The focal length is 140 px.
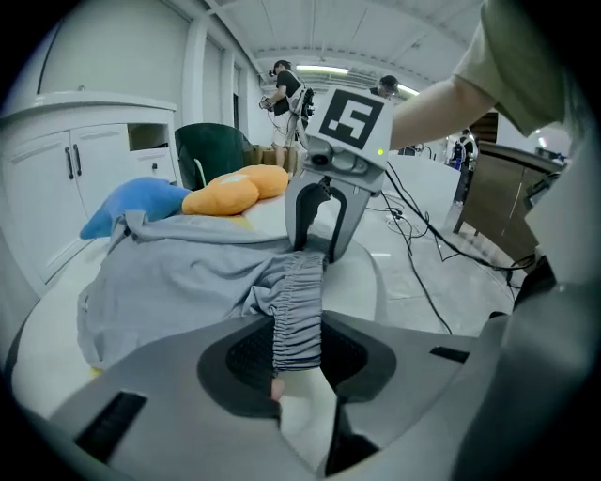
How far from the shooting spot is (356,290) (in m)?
0.18

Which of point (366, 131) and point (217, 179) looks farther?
point (217, 179)

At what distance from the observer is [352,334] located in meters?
0.07

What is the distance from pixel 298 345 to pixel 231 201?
10.99 inches

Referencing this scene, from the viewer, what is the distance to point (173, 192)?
0.33m

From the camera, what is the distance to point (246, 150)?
1.40 m

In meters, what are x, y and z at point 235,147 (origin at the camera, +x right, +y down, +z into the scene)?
(-0.582, -0.863, 1.117)

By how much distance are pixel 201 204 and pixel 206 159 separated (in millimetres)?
1175

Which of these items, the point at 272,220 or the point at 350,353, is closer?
the point at 350,353

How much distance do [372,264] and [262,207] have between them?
0.840 ft

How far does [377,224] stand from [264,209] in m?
0.78

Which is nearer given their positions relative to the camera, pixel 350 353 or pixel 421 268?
pixel 350 353

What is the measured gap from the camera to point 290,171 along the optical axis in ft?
6.60

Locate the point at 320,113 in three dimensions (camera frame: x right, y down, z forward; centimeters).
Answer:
(2.5, -13.9, 12.3)

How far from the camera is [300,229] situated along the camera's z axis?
187 mm

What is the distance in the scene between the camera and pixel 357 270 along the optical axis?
20.7 centimetres

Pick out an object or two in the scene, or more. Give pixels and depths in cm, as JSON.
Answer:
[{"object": "elastic waistband", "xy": [299, 311], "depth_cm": 9.6}]

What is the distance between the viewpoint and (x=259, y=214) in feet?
0.98
